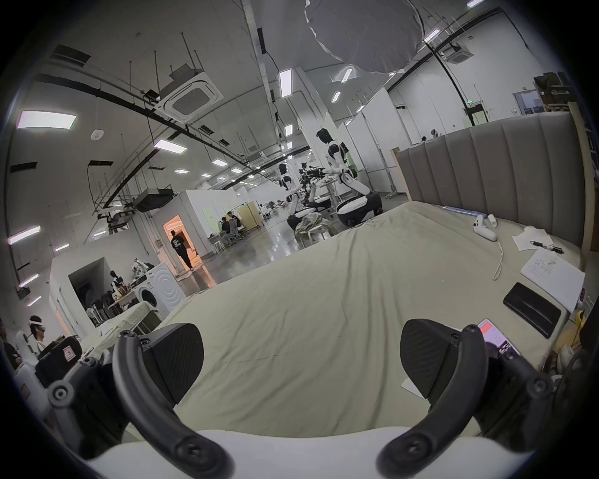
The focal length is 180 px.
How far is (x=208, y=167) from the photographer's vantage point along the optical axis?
298.15 inches

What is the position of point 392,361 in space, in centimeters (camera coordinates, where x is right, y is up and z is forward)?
(17.7, -23.1, 25.5)

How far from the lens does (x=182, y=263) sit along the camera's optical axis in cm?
698.4

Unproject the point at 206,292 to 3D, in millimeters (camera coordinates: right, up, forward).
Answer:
(-683, -392, 1160)

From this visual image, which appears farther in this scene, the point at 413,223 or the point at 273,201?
the point at 273,201

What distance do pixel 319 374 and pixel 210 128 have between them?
862.4cm

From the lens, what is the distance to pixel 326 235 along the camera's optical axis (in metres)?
1.675

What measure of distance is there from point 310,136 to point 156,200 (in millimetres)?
6424

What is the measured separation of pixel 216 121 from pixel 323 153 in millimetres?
4741

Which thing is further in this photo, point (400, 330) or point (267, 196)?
point (267, 196)

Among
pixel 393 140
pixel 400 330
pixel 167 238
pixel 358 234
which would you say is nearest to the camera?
pixel 400 330

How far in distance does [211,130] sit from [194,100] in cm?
504.0

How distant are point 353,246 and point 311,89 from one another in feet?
22.381

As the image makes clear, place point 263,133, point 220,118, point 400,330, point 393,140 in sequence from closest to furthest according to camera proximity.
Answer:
point 400,330, point 393,140, point 220,118, point 263,133

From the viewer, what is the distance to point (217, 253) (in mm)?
6944

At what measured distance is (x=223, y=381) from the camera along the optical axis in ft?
1.147

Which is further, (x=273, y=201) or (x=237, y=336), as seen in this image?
(x=273, y=201)

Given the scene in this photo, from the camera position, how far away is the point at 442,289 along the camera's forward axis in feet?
1.103

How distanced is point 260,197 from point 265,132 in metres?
3.420

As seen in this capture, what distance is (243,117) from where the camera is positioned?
20.410 feet

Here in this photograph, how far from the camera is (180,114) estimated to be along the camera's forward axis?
231.6 cm

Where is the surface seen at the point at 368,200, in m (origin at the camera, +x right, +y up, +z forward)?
(0.998, 0.566, 2.418)

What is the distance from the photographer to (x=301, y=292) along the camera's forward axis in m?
0.660
